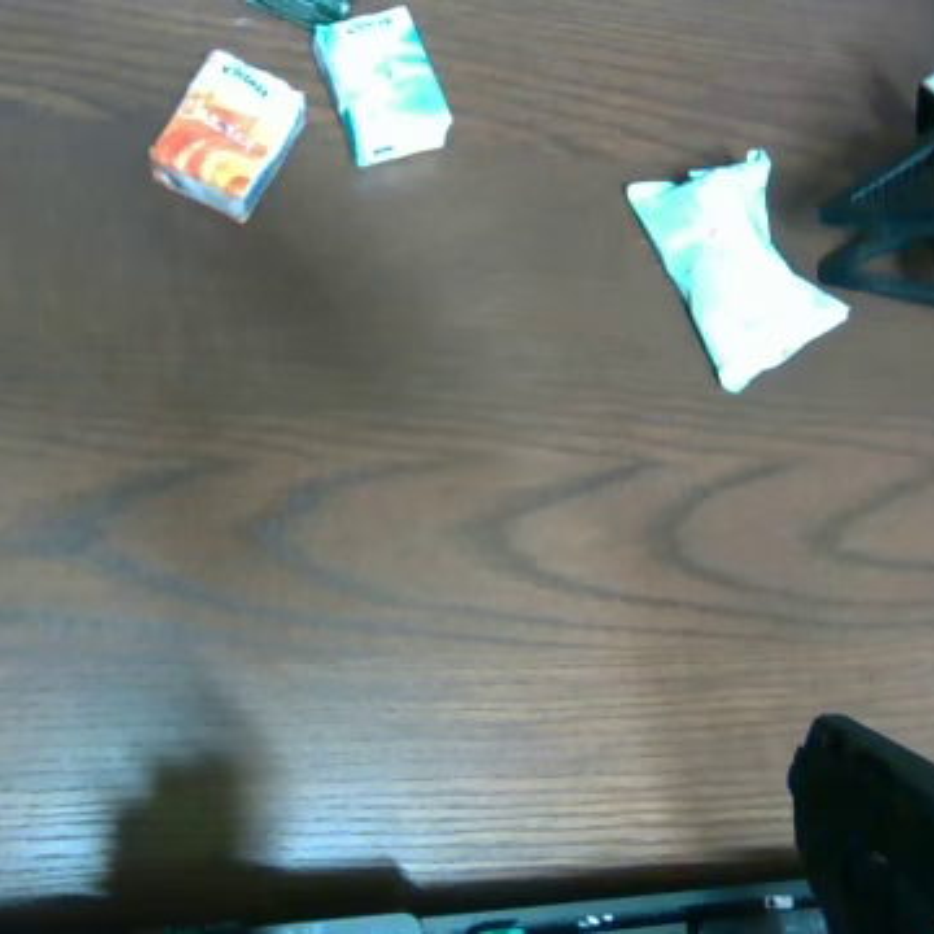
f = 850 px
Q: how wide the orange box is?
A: 2.2 in.
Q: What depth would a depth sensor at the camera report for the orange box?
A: 16.3 in.
